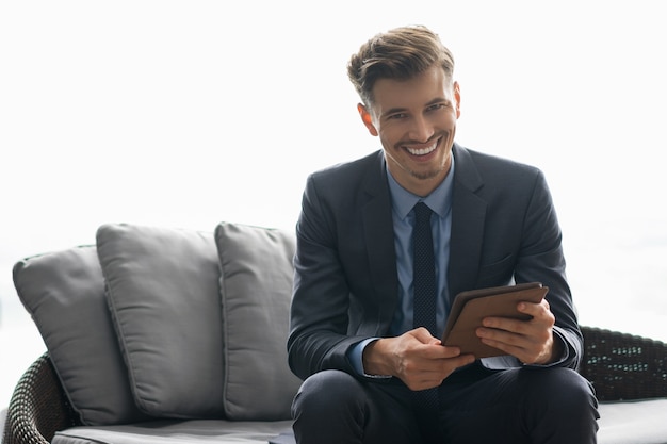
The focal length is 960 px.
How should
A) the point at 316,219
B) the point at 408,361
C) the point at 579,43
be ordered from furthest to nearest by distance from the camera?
the point at 579,43
the point at 316,219
the point at 408,361

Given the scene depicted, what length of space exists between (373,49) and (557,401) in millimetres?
850

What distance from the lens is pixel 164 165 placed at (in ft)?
11.8

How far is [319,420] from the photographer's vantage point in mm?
1762

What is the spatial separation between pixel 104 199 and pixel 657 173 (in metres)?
2.09

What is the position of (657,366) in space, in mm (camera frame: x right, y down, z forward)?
(903, 403, 2662)

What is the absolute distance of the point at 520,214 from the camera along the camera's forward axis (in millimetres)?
2059

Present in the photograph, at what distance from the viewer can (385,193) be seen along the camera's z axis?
2133 millimetres

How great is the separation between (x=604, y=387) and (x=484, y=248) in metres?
0.88

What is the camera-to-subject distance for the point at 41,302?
2.49 m

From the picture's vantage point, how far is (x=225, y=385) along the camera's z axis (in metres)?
2.56

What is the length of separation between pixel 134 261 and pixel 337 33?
1427 millimetres

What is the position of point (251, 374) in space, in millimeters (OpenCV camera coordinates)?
(-218, 407, 2555)

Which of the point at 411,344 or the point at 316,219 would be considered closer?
the point at 411,344

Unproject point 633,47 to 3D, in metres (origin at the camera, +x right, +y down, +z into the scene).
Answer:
(1.13, -0.66, 3.59)

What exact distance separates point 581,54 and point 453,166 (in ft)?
5.38

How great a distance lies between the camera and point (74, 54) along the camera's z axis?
142 inches

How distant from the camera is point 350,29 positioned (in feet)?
11.9

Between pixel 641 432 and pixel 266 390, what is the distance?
3.14 ft

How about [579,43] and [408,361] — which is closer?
[408,361]

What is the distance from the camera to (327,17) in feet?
11.9

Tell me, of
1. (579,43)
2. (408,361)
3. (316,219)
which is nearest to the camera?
(408,361)

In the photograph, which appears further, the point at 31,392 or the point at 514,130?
the point at 514,130
